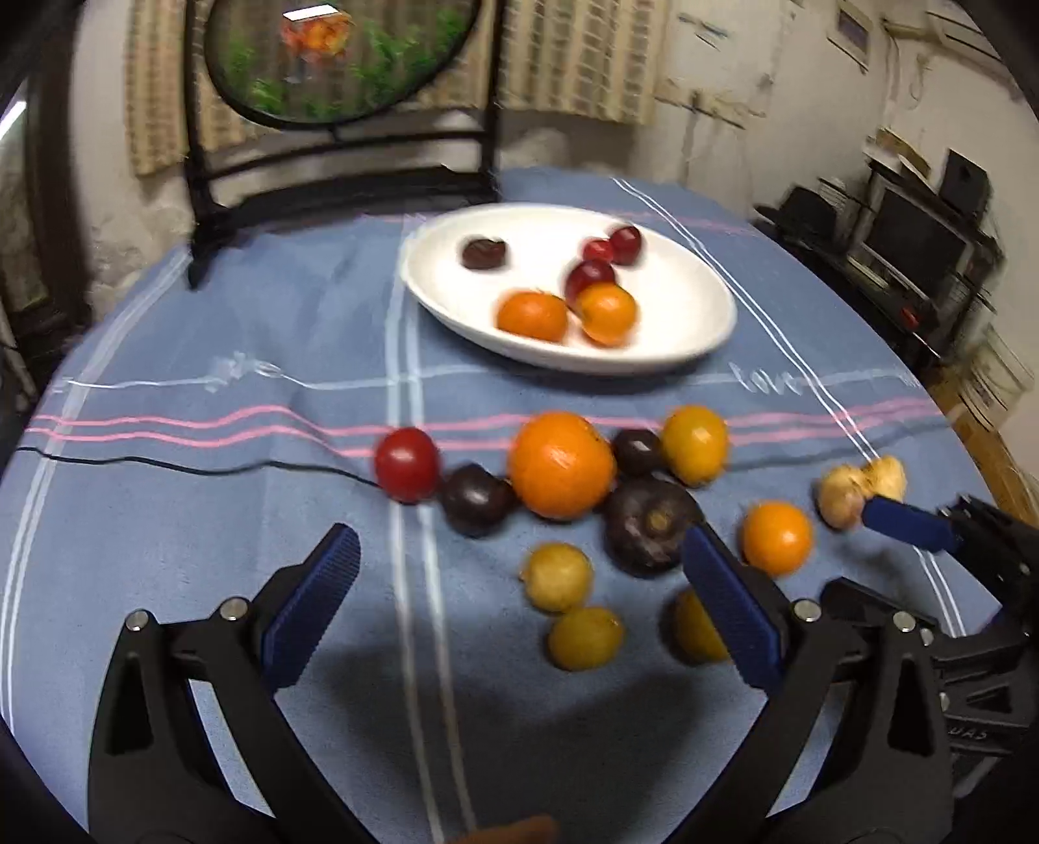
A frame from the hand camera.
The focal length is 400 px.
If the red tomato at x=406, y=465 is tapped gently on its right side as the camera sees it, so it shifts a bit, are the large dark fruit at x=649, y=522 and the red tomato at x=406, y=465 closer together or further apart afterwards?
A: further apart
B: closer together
A
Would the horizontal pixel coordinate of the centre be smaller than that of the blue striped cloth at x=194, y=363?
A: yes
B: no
B
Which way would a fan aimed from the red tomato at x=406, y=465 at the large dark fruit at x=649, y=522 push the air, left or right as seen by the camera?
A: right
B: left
A
